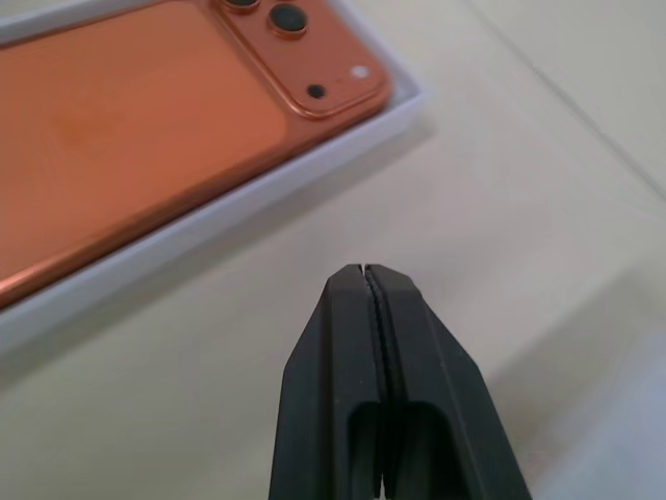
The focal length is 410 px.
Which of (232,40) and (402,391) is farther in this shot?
(232,40)

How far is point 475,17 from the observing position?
0.688ft

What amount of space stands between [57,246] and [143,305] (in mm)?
29

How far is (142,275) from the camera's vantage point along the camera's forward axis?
13.0 cm

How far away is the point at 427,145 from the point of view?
171mm

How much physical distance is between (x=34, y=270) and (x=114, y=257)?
21 millimetres

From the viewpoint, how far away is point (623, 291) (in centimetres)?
15.9

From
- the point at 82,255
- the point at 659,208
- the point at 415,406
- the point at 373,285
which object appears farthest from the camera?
the point at 659,208

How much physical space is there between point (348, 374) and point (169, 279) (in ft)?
0.293

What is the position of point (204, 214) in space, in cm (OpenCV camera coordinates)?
(-4.0, -1.1, 13.3)

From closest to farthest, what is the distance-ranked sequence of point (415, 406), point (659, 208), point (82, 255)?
point (415, 406) → point (82, 255) → point (659, 208)

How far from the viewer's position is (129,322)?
125 mm

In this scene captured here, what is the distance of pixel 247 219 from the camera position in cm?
14.4

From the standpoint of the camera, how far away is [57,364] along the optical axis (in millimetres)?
118

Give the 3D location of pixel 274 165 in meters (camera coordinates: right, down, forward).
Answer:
(-0.019, -0.030, 0.147)

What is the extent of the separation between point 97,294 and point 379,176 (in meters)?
0.106

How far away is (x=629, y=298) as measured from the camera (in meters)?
0.158

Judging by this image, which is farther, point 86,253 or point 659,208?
point 659,208

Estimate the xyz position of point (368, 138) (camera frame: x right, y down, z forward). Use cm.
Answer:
(1.6, -4.3, 16.0)

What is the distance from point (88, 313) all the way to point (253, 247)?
5.4cm

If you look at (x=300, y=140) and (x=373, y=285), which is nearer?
(x=373, y=285)

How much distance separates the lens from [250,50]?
0.161 meters

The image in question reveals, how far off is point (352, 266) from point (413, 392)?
39mm
